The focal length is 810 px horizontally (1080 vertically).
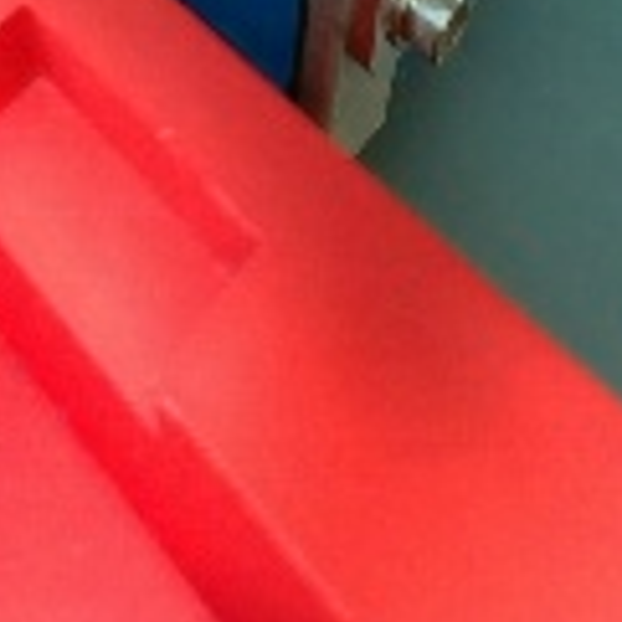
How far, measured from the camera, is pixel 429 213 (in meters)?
0.155

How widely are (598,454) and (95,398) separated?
0.188ft

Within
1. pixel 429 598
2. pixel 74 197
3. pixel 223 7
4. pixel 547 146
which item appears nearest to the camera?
pixel 429 598

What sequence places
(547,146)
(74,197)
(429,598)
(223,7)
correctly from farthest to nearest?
(547,146)
(223,7)
(74,197)
(429,598)

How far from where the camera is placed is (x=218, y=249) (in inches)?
3.68

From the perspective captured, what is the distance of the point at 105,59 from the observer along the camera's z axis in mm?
94

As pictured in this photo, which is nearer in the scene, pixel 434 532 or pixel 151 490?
pixel 434 532

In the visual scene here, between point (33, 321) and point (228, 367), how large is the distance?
3.8 centimetres

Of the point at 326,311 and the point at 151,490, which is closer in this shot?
the point at 326,311

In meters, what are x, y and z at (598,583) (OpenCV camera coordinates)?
(0.025, 0.017, 0.075)

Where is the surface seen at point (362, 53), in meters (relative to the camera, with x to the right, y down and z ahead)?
(0.008, -0.030, 0.126)

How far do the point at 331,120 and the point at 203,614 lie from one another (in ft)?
0.204

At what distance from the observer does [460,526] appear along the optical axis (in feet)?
0.248

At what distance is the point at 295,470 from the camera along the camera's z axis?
0.251 feet

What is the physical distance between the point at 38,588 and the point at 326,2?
0.078 metres

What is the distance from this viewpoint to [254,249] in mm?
87

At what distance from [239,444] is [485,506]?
23mm

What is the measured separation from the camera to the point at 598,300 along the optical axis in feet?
0.494

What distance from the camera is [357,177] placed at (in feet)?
0.295

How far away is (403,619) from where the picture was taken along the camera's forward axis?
0.237 feet

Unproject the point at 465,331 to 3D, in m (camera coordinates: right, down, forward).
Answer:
(0.015, 0.001, 0.083)

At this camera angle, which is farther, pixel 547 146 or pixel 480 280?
pixel 547 146
